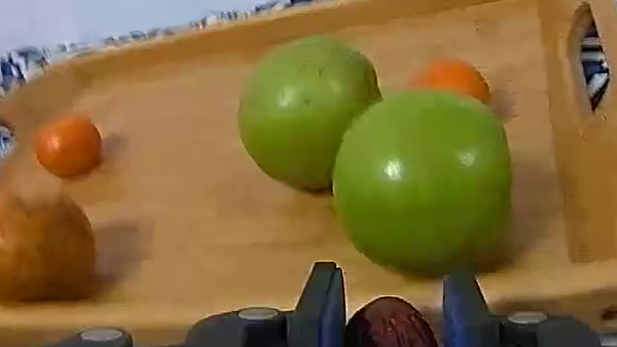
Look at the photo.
Prompt: How broad is the large green fruit seen at (421, 173)?
Response: It measures about 5.3 cm.

Prompt: Next, the distance between the large green fruit seen at (421, 173) and the orange seen at (70, 141).
Response: roughly 22.3 cm

Prompt: If I'm looking through this camera, how far away is the orange seen at (70, 141)?
Response: The orange seen at (70, 141) sits about 34.6 cm away.

Prompt: What is the depth value of the large green fruit seen at (421, 173)?
Response: Estimated at 20.4 cm.

